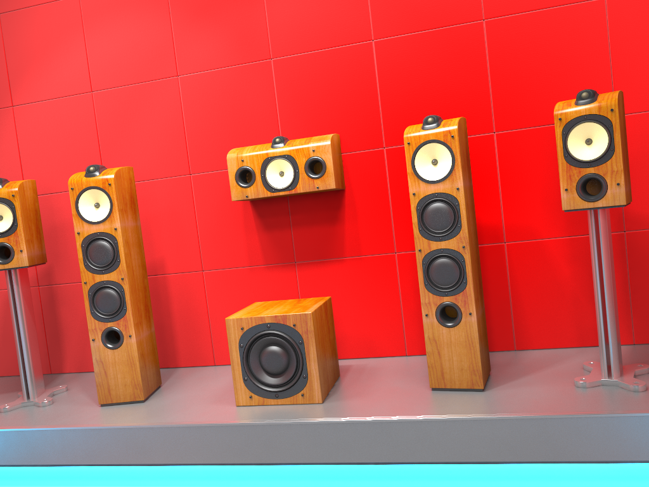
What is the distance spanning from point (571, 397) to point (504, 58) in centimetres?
146

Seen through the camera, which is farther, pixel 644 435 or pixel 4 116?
pixel 4 116

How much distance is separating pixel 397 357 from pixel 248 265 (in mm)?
865

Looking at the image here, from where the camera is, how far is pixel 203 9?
110 inches

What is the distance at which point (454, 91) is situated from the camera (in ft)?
8.38

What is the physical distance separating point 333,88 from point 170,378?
5.34 feet

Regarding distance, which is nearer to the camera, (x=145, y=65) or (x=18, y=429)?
(x=18, y=429)

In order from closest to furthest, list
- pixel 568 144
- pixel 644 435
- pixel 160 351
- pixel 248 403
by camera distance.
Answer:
pixel 644 435 → pixel 568 144 → pixel 248 403 → pixel 160 351

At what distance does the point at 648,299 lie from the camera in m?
2.44

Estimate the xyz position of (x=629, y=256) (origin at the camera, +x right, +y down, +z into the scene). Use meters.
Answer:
(1.33, 0.06, 2.45)

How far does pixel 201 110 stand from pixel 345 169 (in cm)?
80

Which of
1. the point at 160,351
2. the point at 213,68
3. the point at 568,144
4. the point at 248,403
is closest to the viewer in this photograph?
the point at 568,144

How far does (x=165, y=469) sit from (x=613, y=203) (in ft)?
6.59

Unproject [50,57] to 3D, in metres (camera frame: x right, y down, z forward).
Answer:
(-1.47, -0.99, 3.00)

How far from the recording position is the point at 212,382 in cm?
264

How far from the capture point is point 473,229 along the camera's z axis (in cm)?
219

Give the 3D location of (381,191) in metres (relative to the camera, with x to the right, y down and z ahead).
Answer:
(0.27, -0.25, 2.67)

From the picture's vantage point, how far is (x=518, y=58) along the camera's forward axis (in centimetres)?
248

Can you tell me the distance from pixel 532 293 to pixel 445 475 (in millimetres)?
957

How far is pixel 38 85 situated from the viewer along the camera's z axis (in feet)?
9.96

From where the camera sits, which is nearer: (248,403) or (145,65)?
(248,403)

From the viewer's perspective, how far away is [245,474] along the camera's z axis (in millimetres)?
2206

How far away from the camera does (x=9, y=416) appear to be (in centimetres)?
246
